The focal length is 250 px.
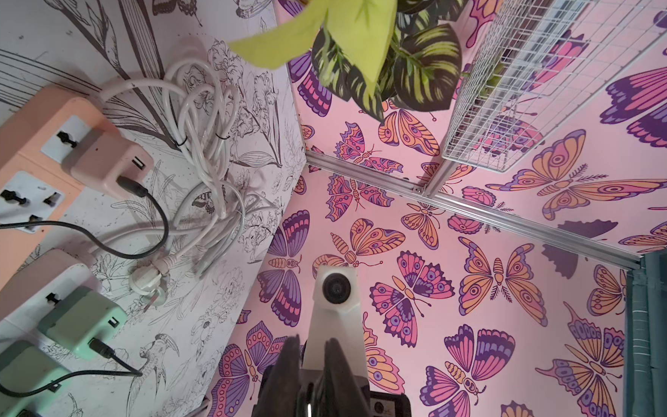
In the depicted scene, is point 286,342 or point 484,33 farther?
point 484,33

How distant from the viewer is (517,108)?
0.48 m

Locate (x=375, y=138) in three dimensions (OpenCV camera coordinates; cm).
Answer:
(10.9, -17.7, 69.5)

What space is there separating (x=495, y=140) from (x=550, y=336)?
50.8 cm

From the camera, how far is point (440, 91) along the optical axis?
20.3cm

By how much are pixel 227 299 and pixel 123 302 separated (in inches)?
11.52

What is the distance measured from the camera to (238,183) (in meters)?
0.48

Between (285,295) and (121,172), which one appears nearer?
(121,172)

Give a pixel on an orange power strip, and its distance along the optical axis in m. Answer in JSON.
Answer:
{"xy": [16, 163], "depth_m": 0.153}

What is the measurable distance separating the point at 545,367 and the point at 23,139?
0.99m

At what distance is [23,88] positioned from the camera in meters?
0.17

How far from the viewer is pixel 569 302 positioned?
0.72 meters

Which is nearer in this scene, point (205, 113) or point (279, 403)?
point (279, 403)

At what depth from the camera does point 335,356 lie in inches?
3.20

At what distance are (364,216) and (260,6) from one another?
56.7cm

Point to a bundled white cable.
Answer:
(200,144)

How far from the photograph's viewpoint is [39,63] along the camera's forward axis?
17.0 centimetres

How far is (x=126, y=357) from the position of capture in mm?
334

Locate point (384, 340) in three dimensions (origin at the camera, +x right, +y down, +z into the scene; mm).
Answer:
(134, 332, 694)
